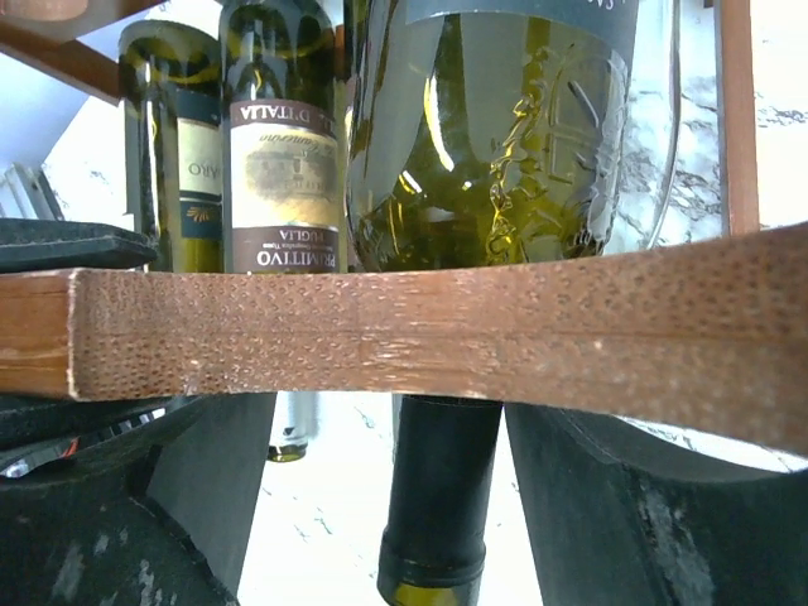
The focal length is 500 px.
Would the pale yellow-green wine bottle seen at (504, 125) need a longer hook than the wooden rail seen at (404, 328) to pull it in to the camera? Yes.
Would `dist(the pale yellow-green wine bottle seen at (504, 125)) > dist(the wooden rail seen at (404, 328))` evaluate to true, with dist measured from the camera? Yes.
